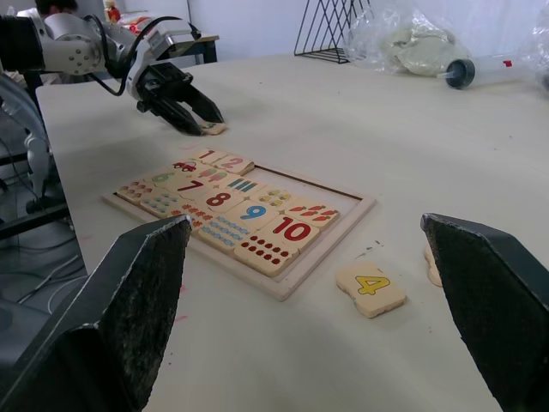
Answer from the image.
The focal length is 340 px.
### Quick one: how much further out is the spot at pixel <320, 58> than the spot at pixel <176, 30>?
46.5 cm

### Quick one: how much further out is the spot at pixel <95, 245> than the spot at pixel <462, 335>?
15.5 cm

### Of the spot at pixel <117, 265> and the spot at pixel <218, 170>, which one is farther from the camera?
the spot at pixel <218, 170>

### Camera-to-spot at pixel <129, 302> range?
6.3 cm

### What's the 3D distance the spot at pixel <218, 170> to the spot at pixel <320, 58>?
65.7 cm

